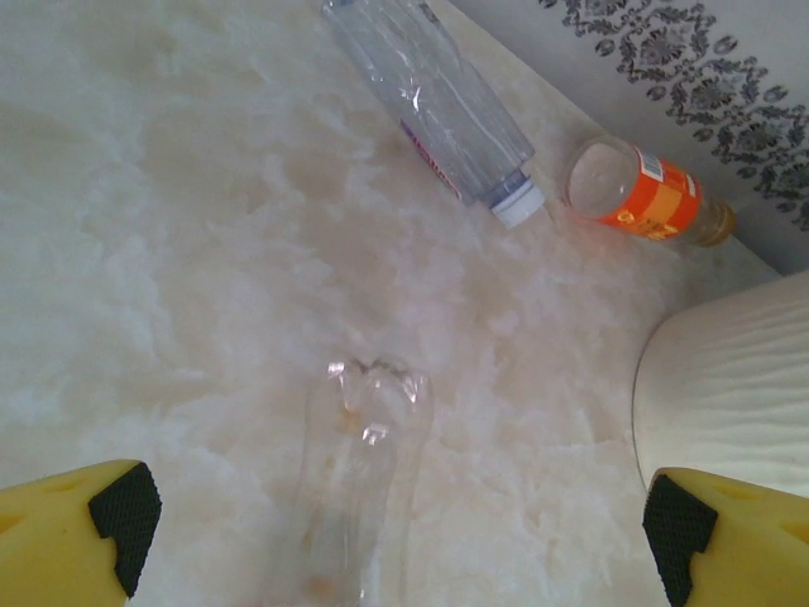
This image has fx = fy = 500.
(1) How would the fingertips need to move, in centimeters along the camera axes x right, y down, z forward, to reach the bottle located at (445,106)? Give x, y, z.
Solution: (2.9, -15.6, 20.6)
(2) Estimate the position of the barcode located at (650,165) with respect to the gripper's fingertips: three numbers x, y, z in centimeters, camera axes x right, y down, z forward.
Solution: (17.4, -13.2, 24.6)
